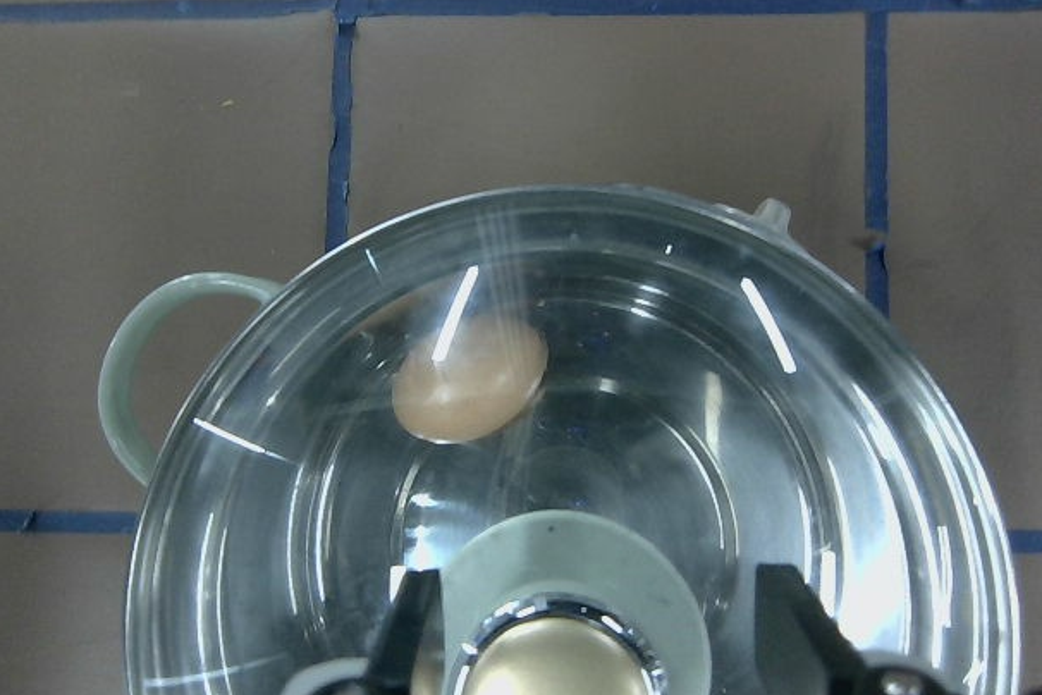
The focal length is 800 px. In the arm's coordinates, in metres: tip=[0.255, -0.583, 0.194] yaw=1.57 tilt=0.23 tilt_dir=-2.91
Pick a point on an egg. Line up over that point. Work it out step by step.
Egg: at (504, 351)
Going straight down, the gripper lands at: (597, 610)
Offset right in the image ≈ -0.028 m
Offset up in the image ≈ 0.061 m
Image right, in the arm's axes = (cos(yaw), sin(yaw)) = (cos(1.57), sin(1.57)) = (0.001, 1.000)
Image up, in the arm's axes = (-sin(yaw), cos(yaw)) = (-1.000, 0.001)
Move = offset right · image right + offset up · image up = -0.028 · (0.001, 1.000) + 0.061 · (-1.000, 0.001) = (-0.061, -0.028) m
Goal = tip + move = (0.255, -0.583) + (-0.061, -0.028) = (0.194, -0.611) m
Distance to move = √((-0.061)² + (-0.028)²) = 0.067 m
Lined up already (within 0.02 m)? 0.067 ≥ 0.02, so no
